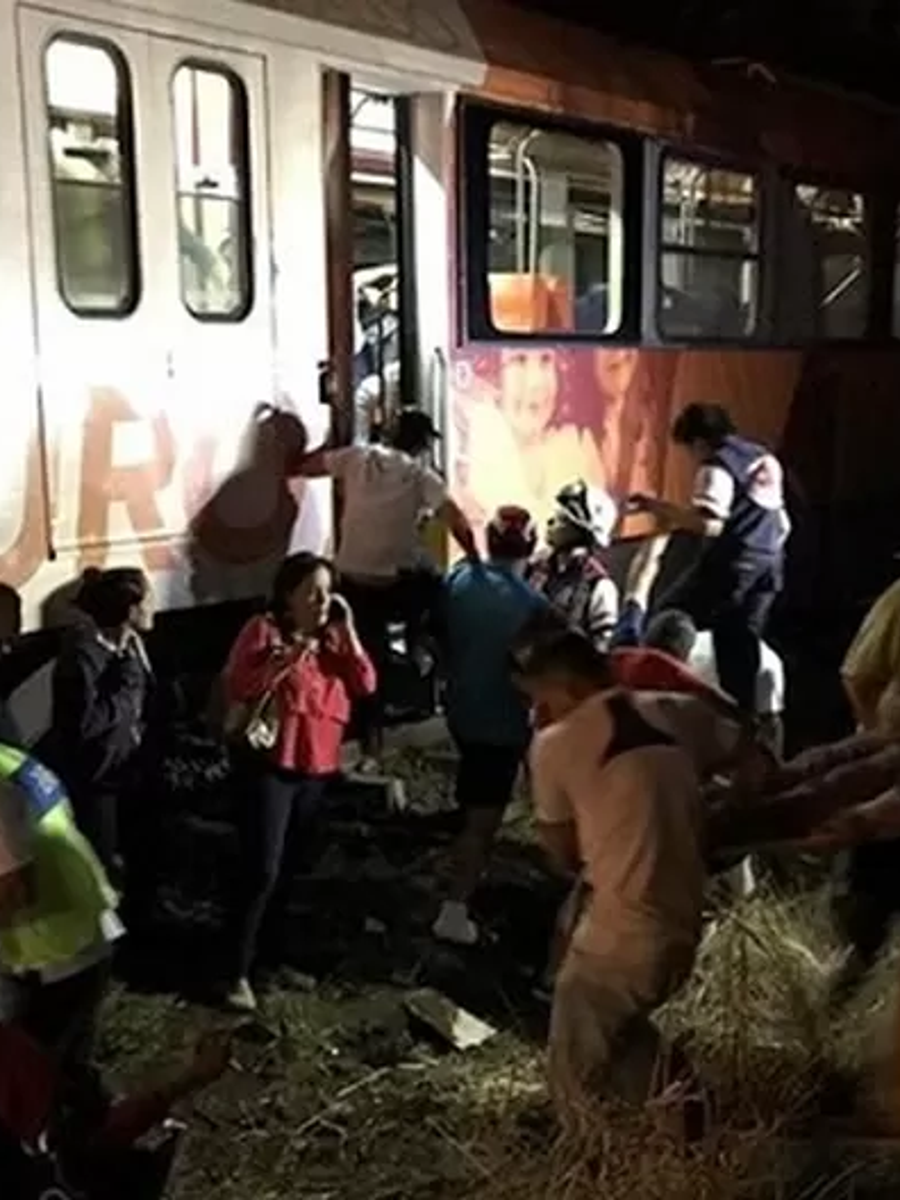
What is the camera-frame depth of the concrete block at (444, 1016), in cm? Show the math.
Edges: (404, 994), (484, 1044)
Physical size across the view ≈ 26.5 cm
Apparent size = sqrt((484 - 404)^2 + (1044 - 994)^2) = 94 px
Focal length ≈ 2060 px
Distance = focal length * physical size / apparent size = 2060 * 26.5 / 94 = 580.7 cm
